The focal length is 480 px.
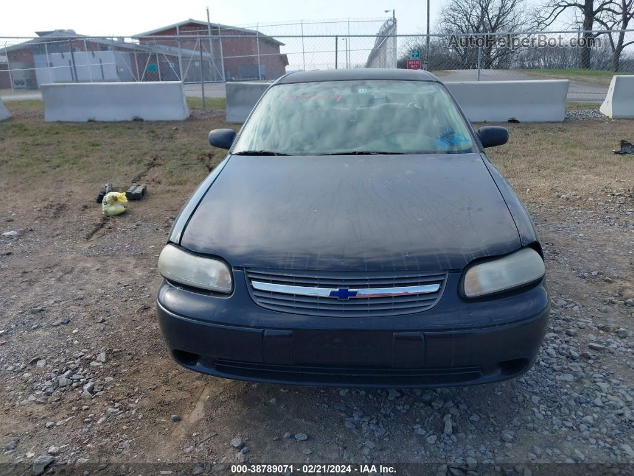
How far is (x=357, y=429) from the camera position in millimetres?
2227

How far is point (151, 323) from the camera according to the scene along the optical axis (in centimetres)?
318

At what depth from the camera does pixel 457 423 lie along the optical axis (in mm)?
2248

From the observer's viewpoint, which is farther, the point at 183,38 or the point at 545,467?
the point at 183,38

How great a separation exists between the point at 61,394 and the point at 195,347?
3.12 ft

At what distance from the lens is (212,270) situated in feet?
6.96

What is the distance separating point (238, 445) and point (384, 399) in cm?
75

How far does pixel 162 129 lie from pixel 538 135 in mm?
7533

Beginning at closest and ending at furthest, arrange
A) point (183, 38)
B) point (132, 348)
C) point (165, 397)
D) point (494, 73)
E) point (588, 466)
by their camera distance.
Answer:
point (588, 466), point (165, 397), point (132, 348), point (183, 38), point (494, 73)

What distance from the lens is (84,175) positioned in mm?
6871

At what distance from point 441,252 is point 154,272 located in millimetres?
2667

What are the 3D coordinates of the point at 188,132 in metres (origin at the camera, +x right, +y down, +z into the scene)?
(-2.65, -2.17, 9.84)

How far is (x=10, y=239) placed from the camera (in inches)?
185

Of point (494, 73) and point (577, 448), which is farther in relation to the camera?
point (494, 73)

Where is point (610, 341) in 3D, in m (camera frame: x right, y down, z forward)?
(1.74, 0.61, 2.84)

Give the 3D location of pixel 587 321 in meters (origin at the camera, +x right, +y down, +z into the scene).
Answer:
(1.73, 0.53, 3.05)

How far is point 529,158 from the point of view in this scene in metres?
7.43

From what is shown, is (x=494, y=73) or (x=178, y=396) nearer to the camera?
(x=178, y=396)

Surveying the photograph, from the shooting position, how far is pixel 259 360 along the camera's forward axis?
6.65 ft

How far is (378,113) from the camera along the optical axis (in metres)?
3.38

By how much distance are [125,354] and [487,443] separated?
2035 millimetres

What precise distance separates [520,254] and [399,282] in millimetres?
593

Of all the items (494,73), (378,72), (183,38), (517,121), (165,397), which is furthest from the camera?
(494,73)
